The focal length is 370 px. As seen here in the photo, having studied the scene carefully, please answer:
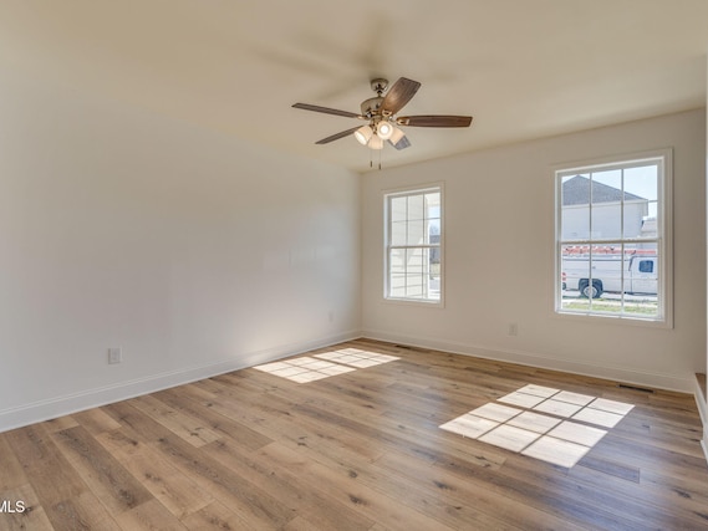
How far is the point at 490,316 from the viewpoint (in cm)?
440

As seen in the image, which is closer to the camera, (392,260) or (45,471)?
(45,471)

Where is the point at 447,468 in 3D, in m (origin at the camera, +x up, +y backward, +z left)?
(-1.17, -2.13, -0.54)

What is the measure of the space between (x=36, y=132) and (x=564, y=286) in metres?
4.92

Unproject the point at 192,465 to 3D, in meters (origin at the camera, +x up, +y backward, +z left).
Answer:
(-1.17, -2.17, 0.95)

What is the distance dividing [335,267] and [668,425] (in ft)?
12.4

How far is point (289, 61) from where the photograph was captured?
2.48 m

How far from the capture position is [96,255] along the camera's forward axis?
9.87 feet

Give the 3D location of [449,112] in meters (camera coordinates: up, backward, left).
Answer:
(1.36, -3.29, -0.85)

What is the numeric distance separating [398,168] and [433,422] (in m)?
3.56

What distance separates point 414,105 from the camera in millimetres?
3124

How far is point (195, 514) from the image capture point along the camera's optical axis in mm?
1764

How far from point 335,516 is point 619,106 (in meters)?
3.78

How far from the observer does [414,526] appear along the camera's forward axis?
1.67 meters

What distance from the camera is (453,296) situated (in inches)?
185

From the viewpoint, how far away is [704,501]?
1827 millimetres

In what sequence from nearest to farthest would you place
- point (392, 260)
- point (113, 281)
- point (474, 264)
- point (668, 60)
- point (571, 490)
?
1. point (571, 490)
2. point (668, 60)
3. point (113, 281)
4. point (474, 264)
5. point (392, 260)

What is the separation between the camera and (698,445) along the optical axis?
2352 mm

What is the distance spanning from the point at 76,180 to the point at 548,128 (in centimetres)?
427

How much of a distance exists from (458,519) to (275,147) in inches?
154

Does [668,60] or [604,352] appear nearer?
[668,60]

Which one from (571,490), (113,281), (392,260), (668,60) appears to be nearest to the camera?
(571,490)

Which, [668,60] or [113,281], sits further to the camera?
[113,281]
